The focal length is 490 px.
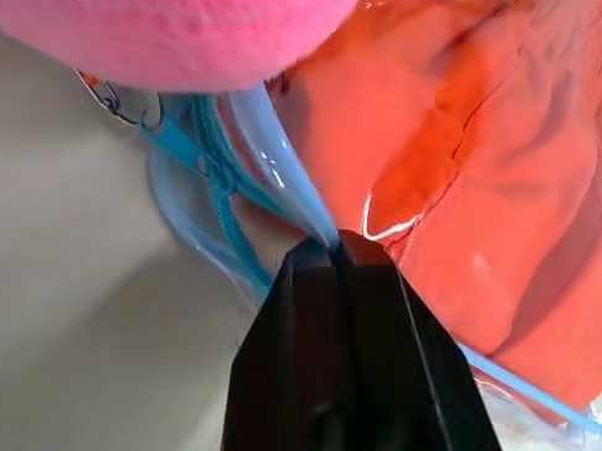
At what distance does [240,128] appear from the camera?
91mm

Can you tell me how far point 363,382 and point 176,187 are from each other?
0.060 meters

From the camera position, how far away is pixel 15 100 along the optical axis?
9.2 cm

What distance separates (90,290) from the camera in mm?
94

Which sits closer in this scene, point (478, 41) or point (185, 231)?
point (185, 231)

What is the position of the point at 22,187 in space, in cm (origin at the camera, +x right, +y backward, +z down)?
(-5.2, -9.0, -0.7)

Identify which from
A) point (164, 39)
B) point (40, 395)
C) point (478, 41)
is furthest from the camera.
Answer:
point (478, 41)

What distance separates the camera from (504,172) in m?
0.134

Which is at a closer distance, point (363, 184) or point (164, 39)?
point (164, 39)

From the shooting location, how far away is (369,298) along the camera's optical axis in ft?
0.227

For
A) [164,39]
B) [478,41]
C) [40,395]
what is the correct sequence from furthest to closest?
1. [478,41]
2. [40,395]
3. [164,39]

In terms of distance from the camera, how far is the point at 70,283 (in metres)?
0.092

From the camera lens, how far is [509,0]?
15.1 cm

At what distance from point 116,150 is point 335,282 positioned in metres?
0.058

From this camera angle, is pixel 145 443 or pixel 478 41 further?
pixel 478 41

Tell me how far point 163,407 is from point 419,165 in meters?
0.077

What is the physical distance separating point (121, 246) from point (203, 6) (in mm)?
58

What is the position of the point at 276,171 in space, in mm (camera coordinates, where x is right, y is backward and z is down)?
(-5, -90, -10)

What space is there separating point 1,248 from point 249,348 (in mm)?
53

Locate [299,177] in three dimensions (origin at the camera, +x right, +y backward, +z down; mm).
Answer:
(0, -89, -9)

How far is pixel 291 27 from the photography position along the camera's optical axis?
0.063 metres

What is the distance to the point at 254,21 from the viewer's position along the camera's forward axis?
58 millimetres
